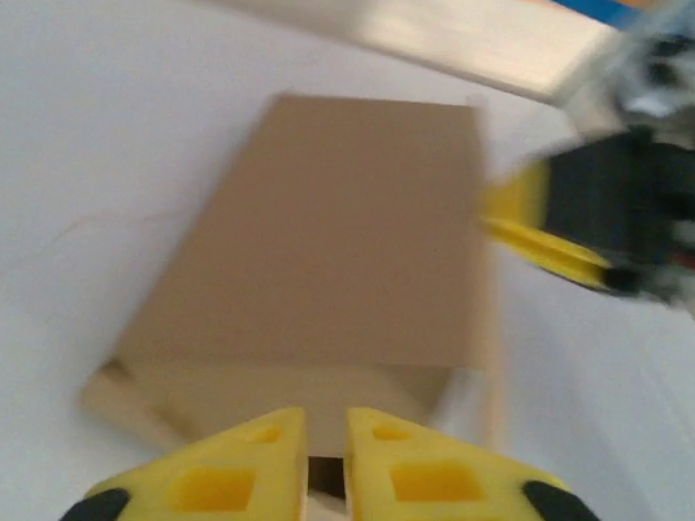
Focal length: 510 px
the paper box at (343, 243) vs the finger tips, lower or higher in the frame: higher
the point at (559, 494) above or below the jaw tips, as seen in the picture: below
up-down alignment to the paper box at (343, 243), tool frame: down by 4.2 cm
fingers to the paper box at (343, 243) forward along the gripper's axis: 16.7 cm
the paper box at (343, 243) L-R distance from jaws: right by 1.0 cm
